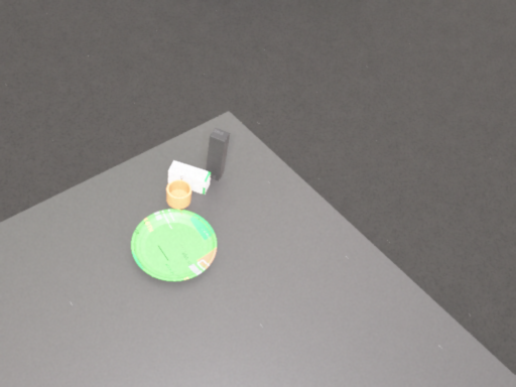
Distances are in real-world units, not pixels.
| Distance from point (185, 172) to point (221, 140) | 88 mm |
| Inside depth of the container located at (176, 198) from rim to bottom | 24 mm |
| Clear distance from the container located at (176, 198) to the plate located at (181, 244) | 9 mm |
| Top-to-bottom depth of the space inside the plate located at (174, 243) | 9 mm |
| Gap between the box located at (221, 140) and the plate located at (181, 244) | 90 mm |
